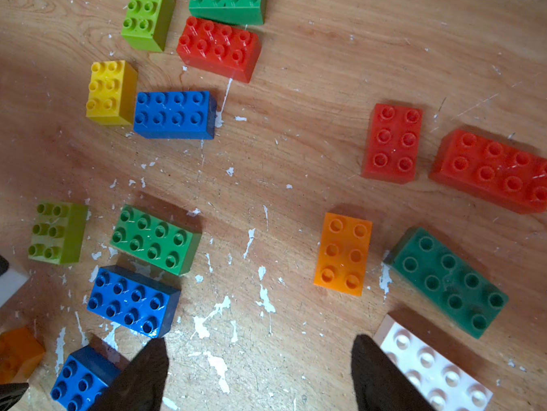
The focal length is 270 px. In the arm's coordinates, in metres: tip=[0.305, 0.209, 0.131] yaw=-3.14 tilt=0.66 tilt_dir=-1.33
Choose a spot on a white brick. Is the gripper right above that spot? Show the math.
White brick: at (435, 374)
Going straight down, the gripper lands at: (290, 297)
Gap right in the picture ≈ 0.091 m
Gap up in the picture ≈ -0.037 m
Picture right, in the arm's axes = (cos(yaw), sin(yaw)) = (cos(-3.14), sin(-3.14)) = (-1.000, -0.002)
Picture up, in the arm's axes = (-sin(yaw), cos(yaw)) = (0.002, -1.000)
Move = gap right × picture right + gap up × picture up = 0.091 × (-1.000, -0.002) + (-0.037) × (0.002, -1.000) = (-0.091, 0.037) m
Target = tip + move = (0.305, 0.209) + (-0.091, 0.037) = (0.214, 0.246) m
Length of the move = √((-0.091)² + 0.037²) = 0.098 m
Lined up (within 0.02 m)? 0.098 ≥ 0.02, so no
